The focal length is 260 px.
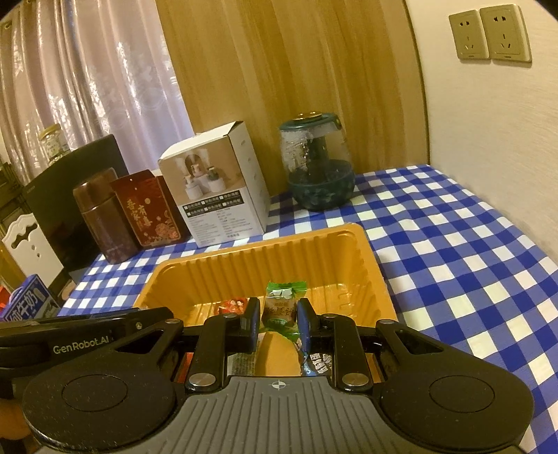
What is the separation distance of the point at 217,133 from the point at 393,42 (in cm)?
42.0

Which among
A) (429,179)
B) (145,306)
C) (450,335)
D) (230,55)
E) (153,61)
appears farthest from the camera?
(153,61)

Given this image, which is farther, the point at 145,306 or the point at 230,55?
the point at 230,55

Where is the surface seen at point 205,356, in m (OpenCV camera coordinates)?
(-0.021, 0.032, 0.067)

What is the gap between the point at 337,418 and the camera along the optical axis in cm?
4.4

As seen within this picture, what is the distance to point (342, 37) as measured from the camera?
39.3 cm

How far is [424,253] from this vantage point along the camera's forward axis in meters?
0.31

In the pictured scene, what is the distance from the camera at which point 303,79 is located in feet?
1.46

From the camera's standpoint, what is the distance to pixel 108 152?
0.76 metres

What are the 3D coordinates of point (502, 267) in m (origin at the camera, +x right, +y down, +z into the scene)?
(0.287, 0.034, 0.243)

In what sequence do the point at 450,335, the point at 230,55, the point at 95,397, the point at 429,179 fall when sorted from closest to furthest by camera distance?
the point at 95,397 → the point at 450,335 → the point at 230,55 → the point at 429,179

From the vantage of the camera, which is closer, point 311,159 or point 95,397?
point 95,397

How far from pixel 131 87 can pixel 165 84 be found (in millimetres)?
218

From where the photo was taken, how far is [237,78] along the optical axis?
43.8 cm

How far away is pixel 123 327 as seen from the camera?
0.12 meters

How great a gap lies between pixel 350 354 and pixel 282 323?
0.07m

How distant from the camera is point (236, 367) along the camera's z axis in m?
0.22

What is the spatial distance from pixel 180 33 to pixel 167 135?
1.03 metres

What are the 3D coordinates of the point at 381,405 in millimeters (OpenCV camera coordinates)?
(23, 37, 47)

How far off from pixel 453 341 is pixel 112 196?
2.025 ft

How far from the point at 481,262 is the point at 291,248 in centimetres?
25.3

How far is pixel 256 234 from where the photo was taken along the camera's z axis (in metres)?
0.46

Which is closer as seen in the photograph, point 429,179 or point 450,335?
point 450,335
